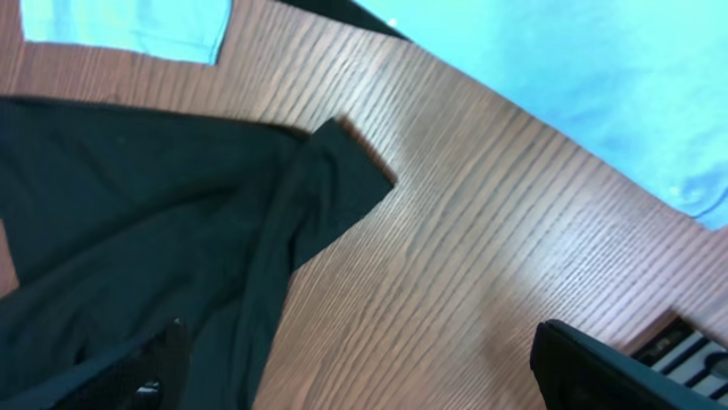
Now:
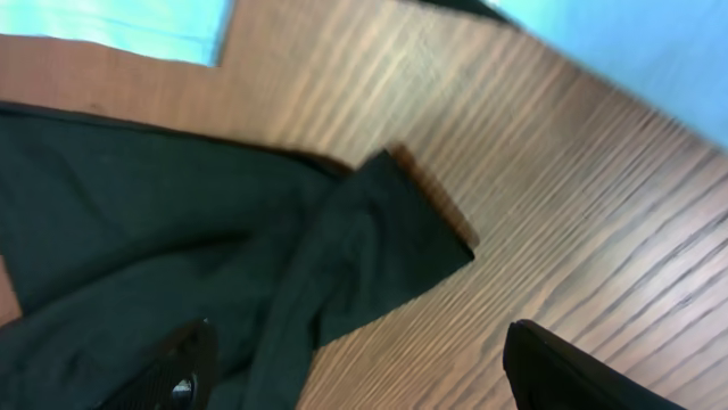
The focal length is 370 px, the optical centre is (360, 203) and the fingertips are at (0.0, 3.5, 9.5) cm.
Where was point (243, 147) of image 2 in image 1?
[234, 123]
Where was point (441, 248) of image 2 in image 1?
[374, 181]
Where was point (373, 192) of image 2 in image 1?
[328, 146]
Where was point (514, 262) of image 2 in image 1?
[421, 188]
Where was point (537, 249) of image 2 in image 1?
[433, 178]
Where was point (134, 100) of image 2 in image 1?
[149, 92]
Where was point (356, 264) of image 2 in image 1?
[318, 199]
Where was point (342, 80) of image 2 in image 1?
[305, 73]
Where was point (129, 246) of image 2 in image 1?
[135, 208]
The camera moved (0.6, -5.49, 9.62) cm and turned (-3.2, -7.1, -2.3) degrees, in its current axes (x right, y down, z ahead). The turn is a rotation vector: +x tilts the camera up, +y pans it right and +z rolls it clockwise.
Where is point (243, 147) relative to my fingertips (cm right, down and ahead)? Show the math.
In image 1: (234, 123)
Lens distortion: small
Without the rotation = (234, 123) rotated by (3.2, 7.1, 2.3) degrees = (286, 100)
Disparity in y = 100 - 147 = -47 px
Pixels from centre = 100 - 203 = -103 px
Depth = (focal length * move down - pixels from centre * move ahead) / disparity = (370 * (-5.49) - (-103) * 9.62) / (-47) = (-2031.3 - (-990.86)) / (-47) = -1040.44 / (-47) = 22.1 cm
Right of the camera = (x - centre x) * depth / focal length = (243 - 360) * 22.1 / 370 = -7.0 cm
Down from the camera = (y - centre y) * depth / focal length = (147 - 203) * 22.1 / 370 = -3.3 cm
From the fingertips = (right, down, depth) - fingertips = (-7.0, -3.3, 22.1) - (0.0, 3.5, 9.5) = (-7.0, -6.8, 12.6) cm
Would closing now pinch that exact spot? no
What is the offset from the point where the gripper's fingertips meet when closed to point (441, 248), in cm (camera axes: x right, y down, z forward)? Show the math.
In image 1: (374, 181)
Lens distortion: small
Without the rotation = (374, 181) rotated by (3.2, 7.1, 2.3) degrees = (422, 161)
Disparity in y = 161 - 248 = -87 px
Pixels from centre = 161 - 203 = -42 px
Depth = (focal length * move down - pixels from centre * move ahead) / disparity = (370 * (-5.49) - (-42) * 9.62) / (-87) = (-2031.3 - (-404.04)) / (-87) = -1627.26 / (-87) = 18.7 cm
Right of the camera = (x - centre x) * depth / focal length = (441 - 360) * 18.7 / 370 = 4.1 cm
Down from the camera = (y - centre y) * depth / focal length = (248 - 203) * 18.7 / 370 = 2.3 cm
From the fingertips = (right, down, depth) - fingertips = (4.1, 2.3, 18.7) - (0.0, 3.5, 9.5) = (4.1, -1.2, 9.2) cm
Would closing now pinch that exact spot? no
